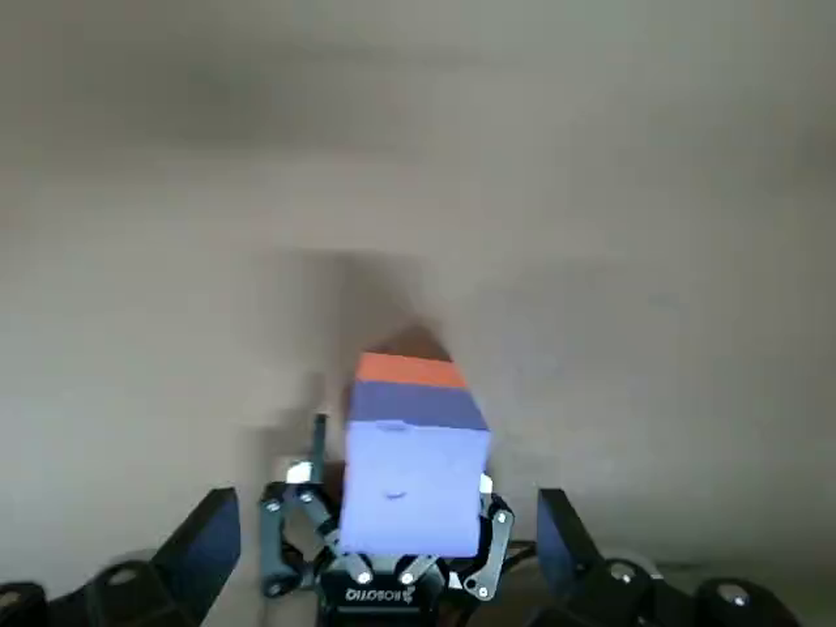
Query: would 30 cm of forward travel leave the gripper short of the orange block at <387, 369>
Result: no
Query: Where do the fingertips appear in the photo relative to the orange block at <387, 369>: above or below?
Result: In the photo, the fingertips are below the orange block at <387, 369>.
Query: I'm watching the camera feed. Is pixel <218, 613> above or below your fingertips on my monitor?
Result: In the 2D image, pixel <218, 613> is below the fingertips.
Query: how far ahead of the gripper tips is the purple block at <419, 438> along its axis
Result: Still 4.3 cm.
